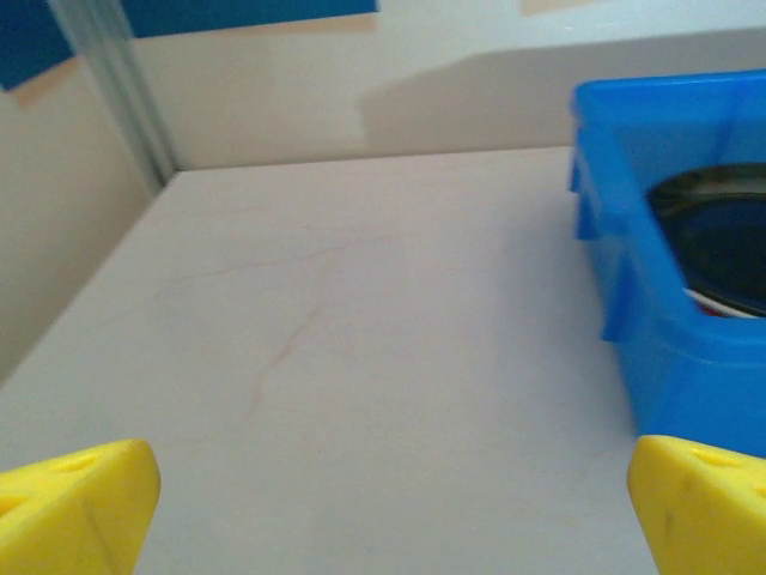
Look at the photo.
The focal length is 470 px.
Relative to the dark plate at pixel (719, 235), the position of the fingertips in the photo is lower.
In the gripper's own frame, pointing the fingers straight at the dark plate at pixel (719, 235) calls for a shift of 0.201 metres to the right and 0.022 metres down.
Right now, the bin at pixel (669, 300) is 0.131 metres from the gripper tips.
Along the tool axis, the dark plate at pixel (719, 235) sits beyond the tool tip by 0.200 metres.
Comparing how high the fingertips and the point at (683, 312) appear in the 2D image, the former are lower.
